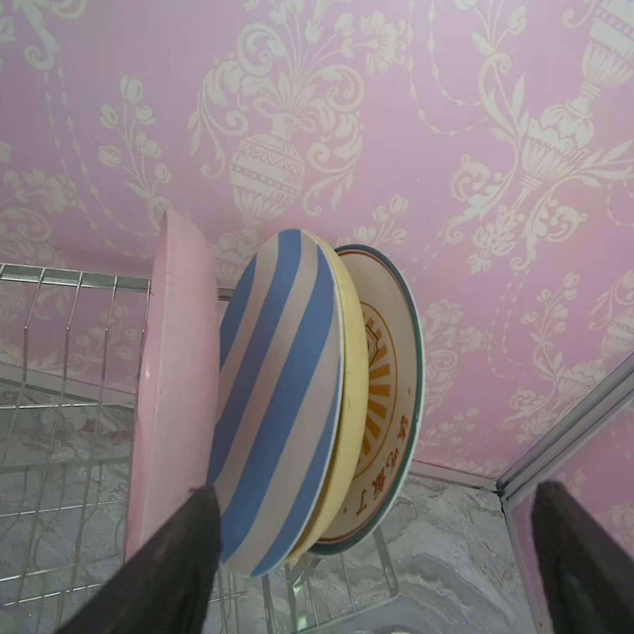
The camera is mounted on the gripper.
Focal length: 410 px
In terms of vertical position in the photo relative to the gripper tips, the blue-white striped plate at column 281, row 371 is further up.
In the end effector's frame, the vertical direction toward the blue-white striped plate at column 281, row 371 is down.
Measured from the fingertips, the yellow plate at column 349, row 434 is 11.1 centimeters away.
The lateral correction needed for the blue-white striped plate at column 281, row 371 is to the left.
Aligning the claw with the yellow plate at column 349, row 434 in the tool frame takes 1.3 centimeters to the left and 6.9 centimeters down.
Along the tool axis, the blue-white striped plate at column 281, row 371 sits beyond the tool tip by 14.8 centimeters.
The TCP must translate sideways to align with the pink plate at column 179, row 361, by 8.0 centimeters to the left.
